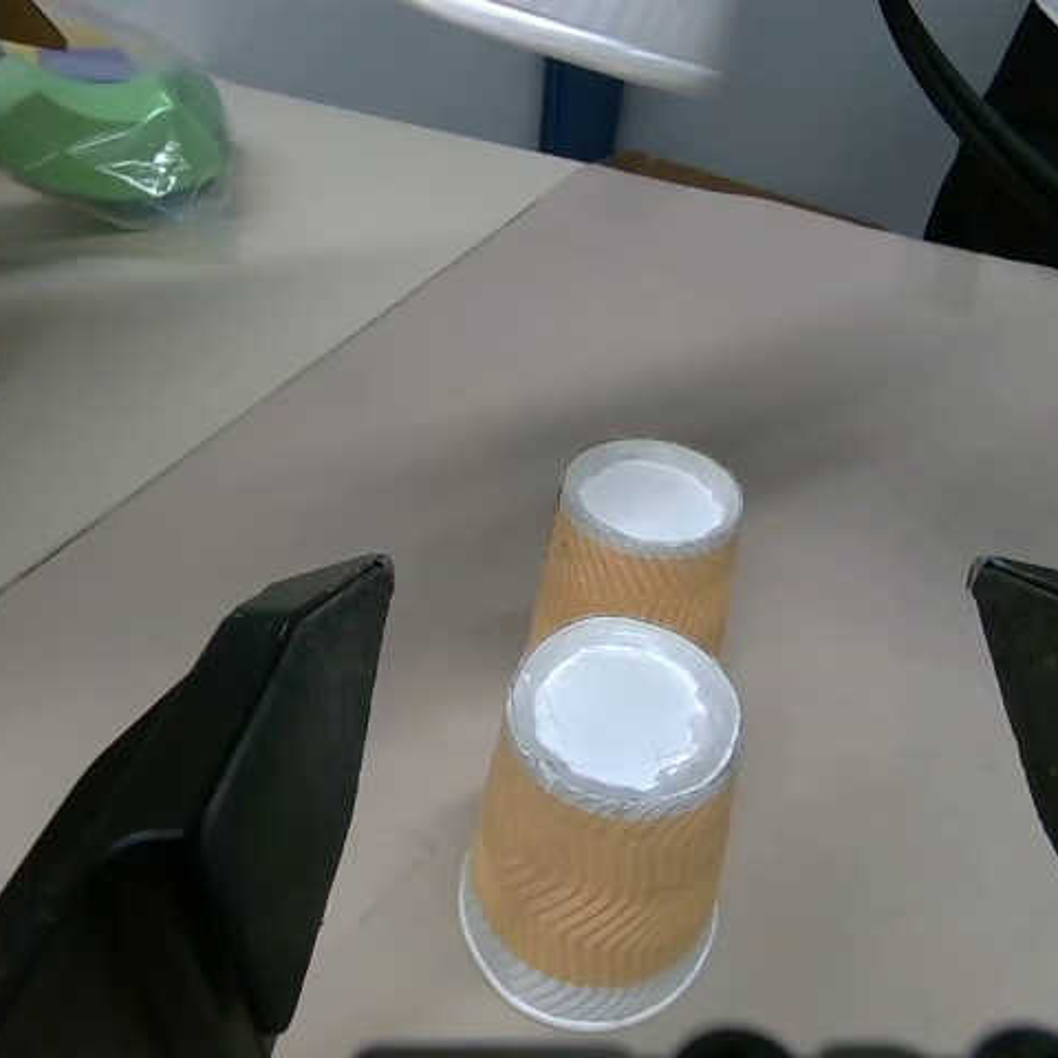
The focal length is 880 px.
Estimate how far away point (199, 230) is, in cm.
51.0
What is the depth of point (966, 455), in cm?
42.9
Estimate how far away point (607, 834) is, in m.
0.175
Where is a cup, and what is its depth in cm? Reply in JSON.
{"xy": [589, 882], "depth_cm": 18.3}
